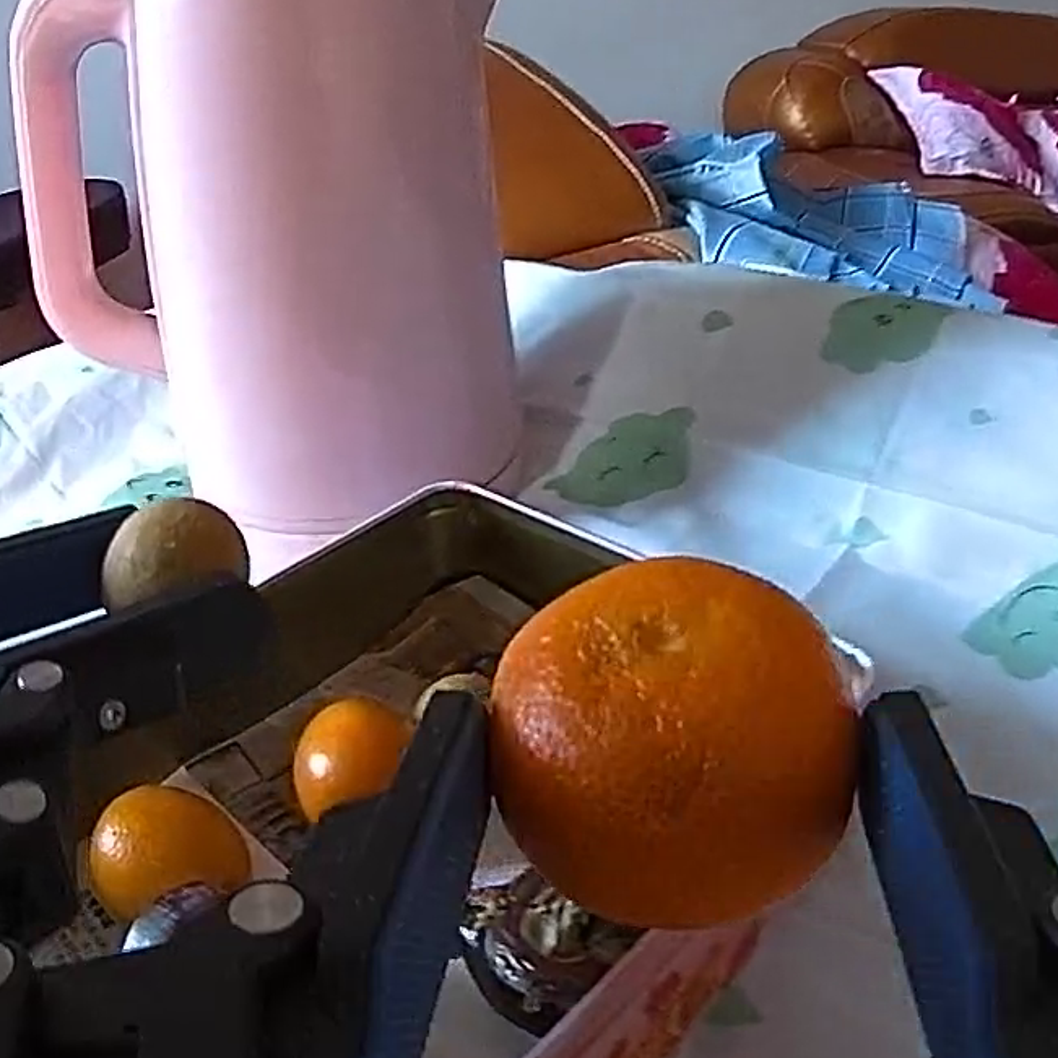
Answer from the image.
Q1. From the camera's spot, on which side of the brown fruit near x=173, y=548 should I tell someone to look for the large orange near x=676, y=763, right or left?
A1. right

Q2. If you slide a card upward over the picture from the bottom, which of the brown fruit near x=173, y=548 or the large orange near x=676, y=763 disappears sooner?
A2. the large orange

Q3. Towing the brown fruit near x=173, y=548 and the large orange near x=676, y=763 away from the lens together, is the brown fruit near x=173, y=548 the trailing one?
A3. no

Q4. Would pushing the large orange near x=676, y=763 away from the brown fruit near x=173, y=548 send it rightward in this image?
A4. yes

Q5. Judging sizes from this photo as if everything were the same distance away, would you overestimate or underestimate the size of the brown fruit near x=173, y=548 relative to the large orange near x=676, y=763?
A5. underestimate

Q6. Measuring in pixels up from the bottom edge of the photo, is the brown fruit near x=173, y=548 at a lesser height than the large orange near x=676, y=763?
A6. no

